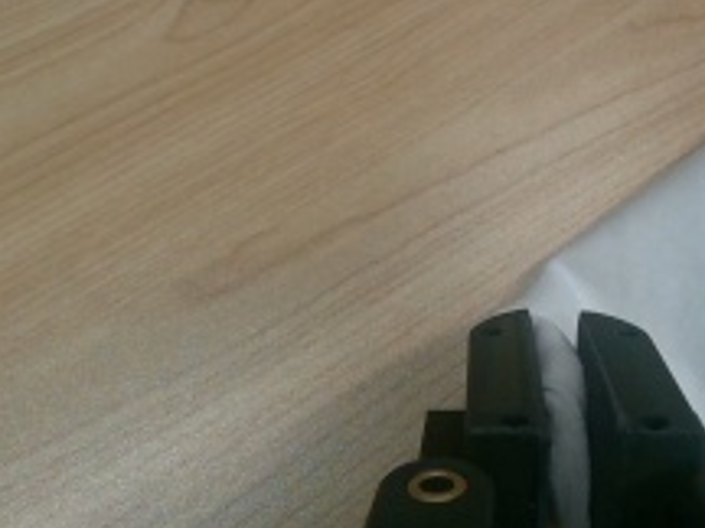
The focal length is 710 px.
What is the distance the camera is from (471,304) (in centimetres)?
12.8

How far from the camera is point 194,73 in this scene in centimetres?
15.8

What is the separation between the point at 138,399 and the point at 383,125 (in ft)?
0.233

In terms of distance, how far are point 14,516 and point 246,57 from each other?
0.322ft

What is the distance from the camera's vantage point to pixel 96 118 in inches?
6.02

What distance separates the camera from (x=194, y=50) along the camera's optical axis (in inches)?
6.35

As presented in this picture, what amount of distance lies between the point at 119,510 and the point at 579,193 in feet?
0.328

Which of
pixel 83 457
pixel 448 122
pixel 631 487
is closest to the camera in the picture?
pixel 631 487

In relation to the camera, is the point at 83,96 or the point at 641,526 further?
the point at 83,96

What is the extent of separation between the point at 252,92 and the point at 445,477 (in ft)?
0.350

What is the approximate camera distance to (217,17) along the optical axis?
0.545ft

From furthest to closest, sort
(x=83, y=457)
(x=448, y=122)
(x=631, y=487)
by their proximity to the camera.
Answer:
(x=448, y=122) > (x=83, y=457) > (x=631, y=487)

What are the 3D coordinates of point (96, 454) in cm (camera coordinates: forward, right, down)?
(11.9, -4.0, 3.0)

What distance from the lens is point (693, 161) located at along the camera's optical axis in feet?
0.450

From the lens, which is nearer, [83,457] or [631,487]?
[631,487]

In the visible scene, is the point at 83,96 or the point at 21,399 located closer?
the point at 21,399

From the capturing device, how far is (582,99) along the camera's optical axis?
15.2 cm

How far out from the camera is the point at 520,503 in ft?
0.238

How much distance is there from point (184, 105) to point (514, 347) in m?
0.094

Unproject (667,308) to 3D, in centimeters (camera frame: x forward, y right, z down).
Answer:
(11.1, 5.2, 0.7)

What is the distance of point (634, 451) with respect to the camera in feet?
0.221

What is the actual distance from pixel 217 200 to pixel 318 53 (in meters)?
0.042

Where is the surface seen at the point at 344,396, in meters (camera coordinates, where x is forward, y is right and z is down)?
(0.121, -0.001, 0.022)
